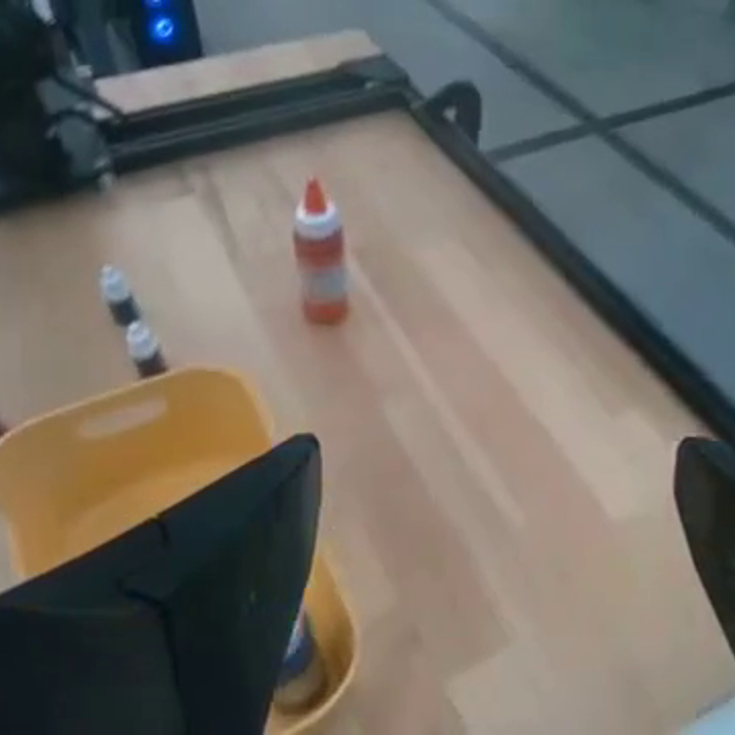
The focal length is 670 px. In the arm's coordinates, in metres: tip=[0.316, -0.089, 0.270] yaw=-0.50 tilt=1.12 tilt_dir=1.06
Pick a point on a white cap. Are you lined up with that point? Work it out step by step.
White cap: pixel (141, 344)
Where the gripper would land if lowered straight down: below the picture
Offset right in the picture ≈ -0.209 m
Offset up in the picture ≈ 0.268 m
Picture right, in the arm's axes = (cos(yaw), sin(yaw)) = (cos(-0.50), sin(-0.50)) = (0.878, -0.479)
Picture up, in the arm's axes = (-sin(yaw), cos(yaw)) = (0.479, 0.878)
Move = offset right * picture right + offset up * picture up = -0.209 * (0.878, -0.479) + 0.268 * (0.479, 0.878) = (-0.055, 0.335) m
Goal = tip + move = (0.316, -0.089) + (-0.055, 0.335) = (0.261, 0.246) m
Distance to move = sqrt((-0.055)^2 + 0.335^2) = 0.339 m
Lined up (within 0.02 m)? 0.339 >= 0.02, so no
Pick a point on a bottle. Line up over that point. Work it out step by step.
Bottle: pixel (319, 231)
Where the gripper would land if lowered straight down: below the picture
Offset right in the picture ≈ -0.086 m
Offset up in the picture ≈ 0.316 m
Picture right, in the arm's axes = (cos(yaw), sin(yaw)) = (cos(-0.50), sin(-0.50)) = (0.878, -0.479)
Picture up, in the arm's axes = (-sin(yaw), cos(yaw)) = (0.479, 0.878)
Move = offset right * picture right + offset up * picture up = -0.086 * (0.878, -0.479) + 0.316 * (0.479, 0.878) = (0.076, 0.319) m
Goal = tip + move = (0.316, -0.089) + (0.076, 0.319) = (0.392, 0.230) m
Distance to move = sqrt(0.076^2 + 0.319^2) = 0.328 m
Lined up before the move (within 0.02 m)? 0.328 >= 0.02, so no
